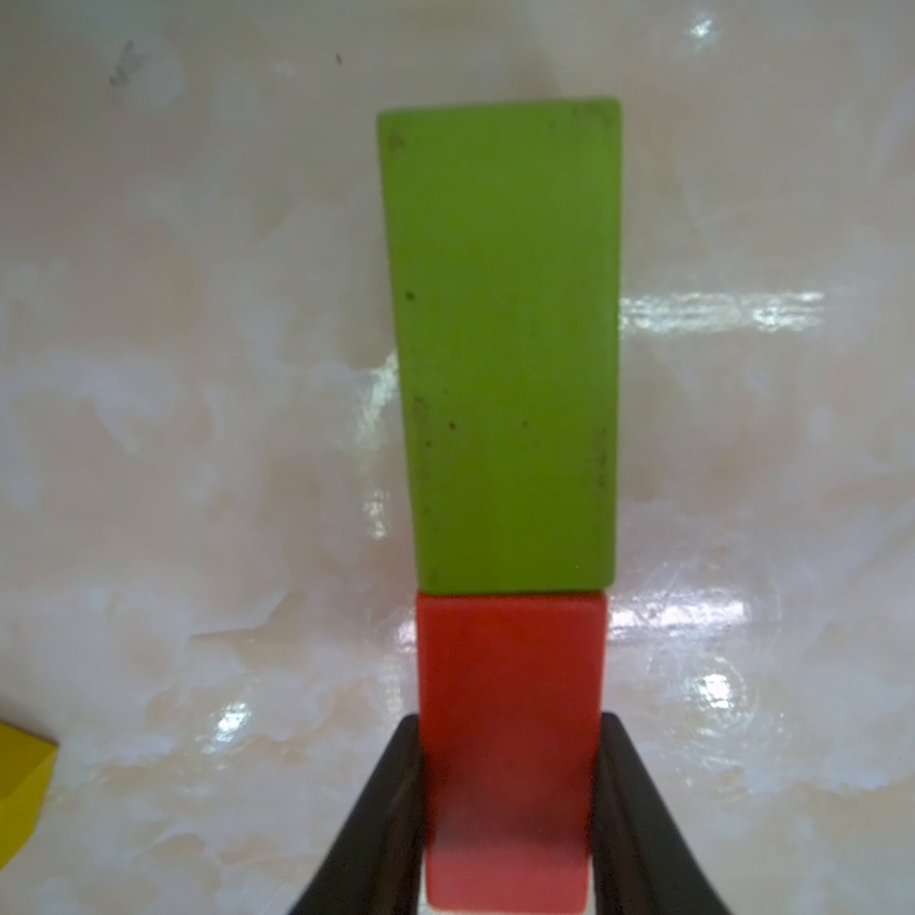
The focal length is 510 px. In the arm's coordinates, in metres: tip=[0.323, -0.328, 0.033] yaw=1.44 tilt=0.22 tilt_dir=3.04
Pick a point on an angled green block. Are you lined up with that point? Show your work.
Angled green block: pixel (499, 176)
Going straight down, the gripper lands at: (507, 737)
Offset right in the picture: about 0.000 m
Offset up in the picture: about 0.087 m
Picture right, in the arm's axes = (cos(yaw), sin(yaw)) = (cos(1.44), sin(1.44)) = (0.130, 0.991)
Picture up, in the arm's axes = (-sin(yaw), cos(yaw)) = (-0.991, 0.130)
Move = offset right * picture right + offset up * picture up = 0.000 * (0.130, 0.991) + 0.087 * (-0.991, 0.130) = (-0.086, 0.011) m
Goal = tip + move = (0.323, -0.328) + (-0.086, 0.011) = (0.237, -0.317) m
Distance to move = sqrt((-0.086)^2 + 0.011^2) = 0.087 m
Lined up (within 0.02 m)? 0.087 >= 0.02, so no
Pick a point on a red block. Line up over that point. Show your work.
Red block: pixel (509, 653)
Going straight down, the gripper lands at: (507, 737)
Offset right in the picture: about 0.001 m
Offset up in the picture: about 0.025 m
Picture right, in the arm's axes = (cos(yaw), sin(yaw)) = (cos(1.44), sin(1.44)) = (0.130, 0.991)
Picture up, in the arm's axes = (-sin(yaw), cos(yaw)) = (-0.991, 0.130)
Move = offset right * picture right + offset up * picture up = 0.001 * (0.130, 0.991) + 0.025 * (-0.991, 0.130) = (-0.025, 0.004) m
Goal = tip + move = (0.323, -0.328) + (-0.025, 0.004) = (0.298, -0.324) m
Distance to move = sqrt((-0.025)^2 + 0.004^2) = 0.025 m
Already lined up (within 0.02 m)? 0.025 >= 0.02, so no
